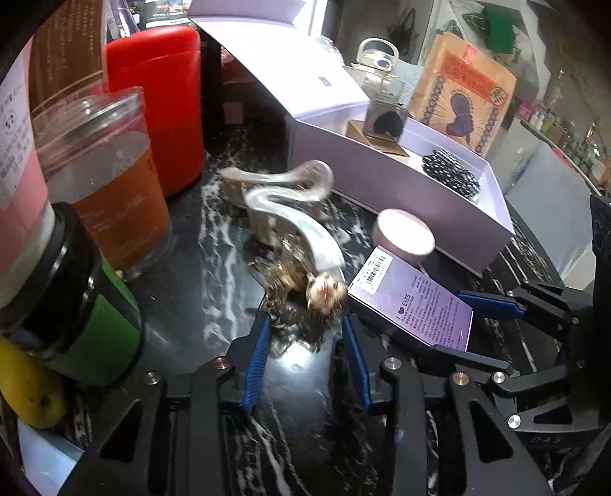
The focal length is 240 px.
Question: Let me know whether the spot at (249, 358) is farther from the camera than 0.2 metres. Answer in JSON.
Answer: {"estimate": false}

Question: Compare the speckled charm @ (301, 289) with the spot at (390, 77): which one is closer to the camera? Answer in JSON.
Answer: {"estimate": "speckled charm @ (301, 289)"}

Question: Does the spot at (149, 323) lie farther from the camera than the spot at (404, 370)? Answer in JSON.
Answer: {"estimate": true}

Question: How much further from the lens than the spot at (476, 343) is the spot at (295, 103), in m? Answer in JSON.
Answer: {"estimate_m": 0.057}

Question: What's the depth of the spot at (325, 419) in this frame, in m? Answer in JSON.
Answer: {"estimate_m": 0.100}

Question: Length of the straight line joining the speckled charm @ (301, 289) and the spot at (404, 370), in m? Answer in JSON.
Answer: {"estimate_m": 0.068}

